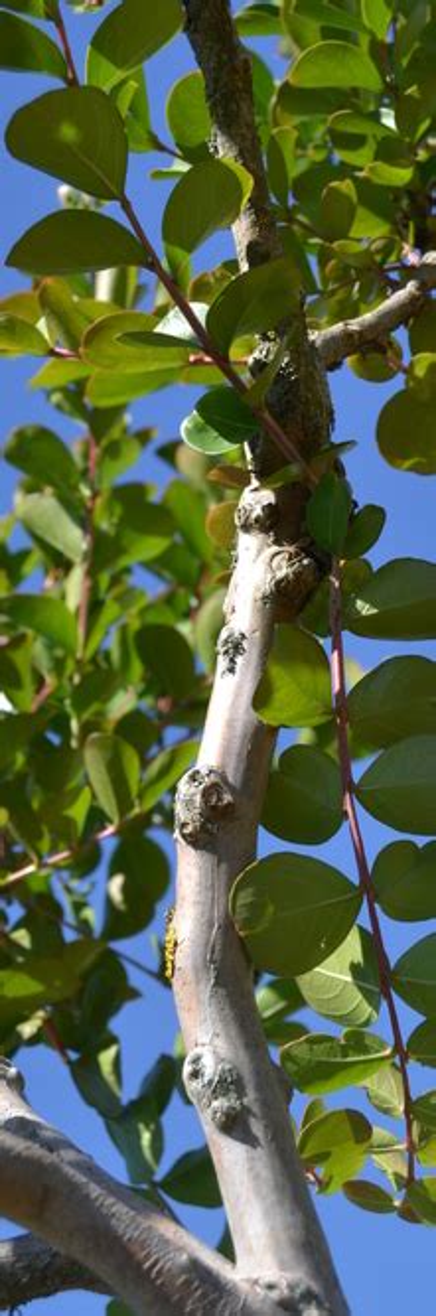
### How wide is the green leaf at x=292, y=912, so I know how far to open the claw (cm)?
4.2 cm

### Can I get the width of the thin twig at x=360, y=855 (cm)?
0.3 cm

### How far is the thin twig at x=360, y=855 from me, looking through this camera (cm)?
92.3 cm

